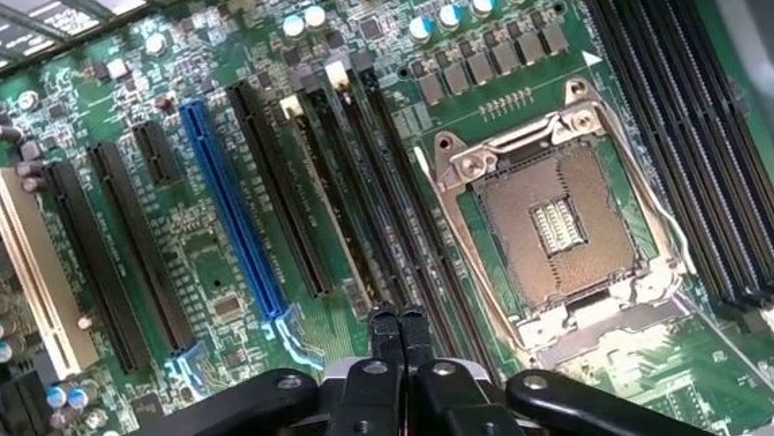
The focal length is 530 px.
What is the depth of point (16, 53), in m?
0.207
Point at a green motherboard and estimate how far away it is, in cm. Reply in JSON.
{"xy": [688, 363], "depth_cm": 20.8}
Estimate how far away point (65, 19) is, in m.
0.199
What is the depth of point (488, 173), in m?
0.209
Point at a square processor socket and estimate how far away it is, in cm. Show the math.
Pixel: (550, 212)
Edges: (531, 163), (584, 295)
Size in the image = sqrt((584 - 531)**2 + (295 - 163)**2) = 142 px
Real size ~ 5.6 cm
Distance from the camera = focal length * real size / size in the image = 530 * 5.6 / 142 = 20.9 cm
